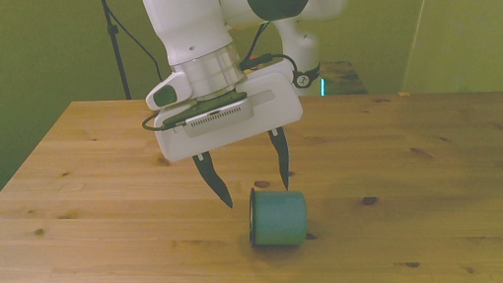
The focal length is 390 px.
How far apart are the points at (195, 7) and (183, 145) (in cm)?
18.4
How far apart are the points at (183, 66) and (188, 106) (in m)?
0.06
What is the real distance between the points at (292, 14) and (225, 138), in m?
0.18
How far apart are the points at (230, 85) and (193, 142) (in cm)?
10.0
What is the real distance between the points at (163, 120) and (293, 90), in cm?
17.5
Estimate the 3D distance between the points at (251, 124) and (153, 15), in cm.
18.4
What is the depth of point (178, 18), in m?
0.44
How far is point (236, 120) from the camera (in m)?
0.51
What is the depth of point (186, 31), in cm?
44.9
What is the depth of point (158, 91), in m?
0.49
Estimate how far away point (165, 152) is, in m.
0.53
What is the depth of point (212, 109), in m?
0.51
